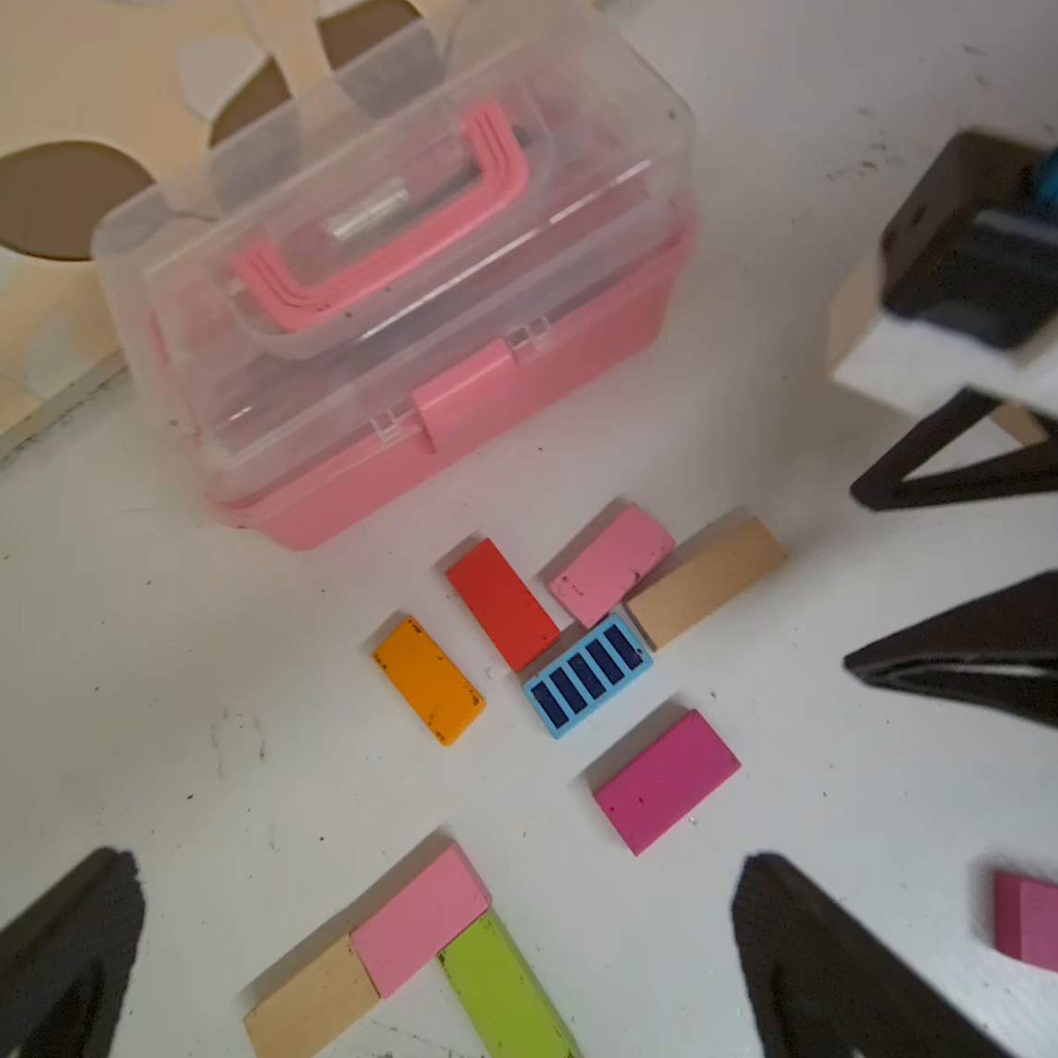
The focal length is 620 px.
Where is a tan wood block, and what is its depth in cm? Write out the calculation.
Pixel: (707, 583)
Edge pixels: (637, 625), (770, 531)
Size in pixels = sqrt((770 - 637)**2 + (625 - 531)**2) = 163 px
True size ~ 7.6 cm
Depth = focal length * true size / size in pixels = 620 * 7.6 / 163 = 28.9 cm
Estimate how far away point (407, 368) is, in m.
0.265
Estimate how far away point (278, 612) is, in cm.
34.6
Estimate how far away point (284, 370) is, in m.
0.246
